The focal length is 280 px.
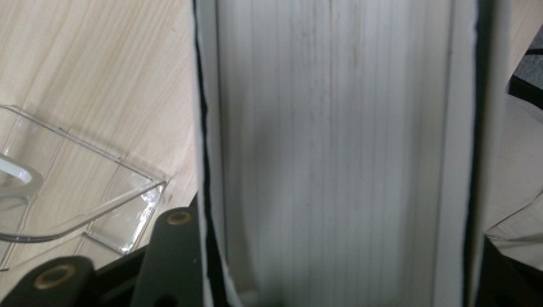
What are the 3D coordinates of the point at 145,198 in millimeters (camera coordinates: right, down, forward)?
(-115, 41, 252)

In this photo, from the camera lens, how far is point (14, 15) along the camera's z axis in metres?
0.24

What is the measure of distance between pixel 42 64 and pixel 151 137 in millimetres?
112

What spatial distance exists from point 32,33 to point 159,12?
111 millimetres

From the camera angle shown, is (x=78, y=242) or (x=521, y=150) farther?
(x=521, y=150)

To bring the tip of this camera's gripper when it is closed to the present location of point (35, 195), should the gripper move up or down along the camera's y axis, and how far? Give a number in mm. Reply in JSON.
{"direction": "down", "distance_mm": 30}

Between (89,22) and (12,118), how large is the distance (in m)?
0.11

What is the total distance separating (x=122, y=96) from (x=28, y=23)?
98 mm

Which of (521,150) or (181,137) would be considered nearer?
(181,137)

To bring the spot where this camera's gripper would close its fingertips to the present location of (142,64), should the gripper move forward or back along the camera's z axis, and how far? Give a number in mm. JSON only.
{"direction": "forward", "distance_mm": 127}

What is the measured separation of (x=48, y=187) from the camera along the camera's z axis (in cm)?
24.9

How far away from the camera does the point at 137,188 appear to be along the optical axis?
25.1cm

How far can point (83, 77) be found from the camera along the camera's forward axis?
24.1cm

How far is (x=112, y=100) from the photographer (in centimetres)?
24.3

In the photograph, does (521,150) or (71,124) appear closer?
(71,124)

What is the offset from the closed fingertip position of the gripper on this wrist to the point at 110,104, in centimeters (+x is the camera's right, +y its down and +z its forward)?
(-15.1, -5.1, 13.0)

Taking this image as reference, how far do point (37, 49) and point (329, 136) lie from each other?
29.3 cm

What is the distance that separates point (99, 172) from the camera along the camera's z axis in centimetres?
24.9

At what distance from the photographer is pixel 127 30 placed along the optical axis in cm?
23.7

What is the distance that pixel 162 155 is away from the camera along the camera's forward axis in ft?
0.81

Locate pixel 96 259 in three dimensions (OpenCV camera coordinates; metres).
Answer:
(-0.162, 0.098, 0.255)

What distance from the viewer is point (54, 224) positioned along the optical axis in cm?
25.2

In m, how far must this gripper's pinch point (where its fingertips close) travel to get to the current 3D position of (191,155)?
0.16

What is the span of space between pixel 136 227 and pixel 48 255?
8.5cm

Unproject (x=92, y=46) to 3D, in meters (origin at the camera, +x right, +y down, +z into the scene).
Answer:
(-0.155, -0.093, 0.238)
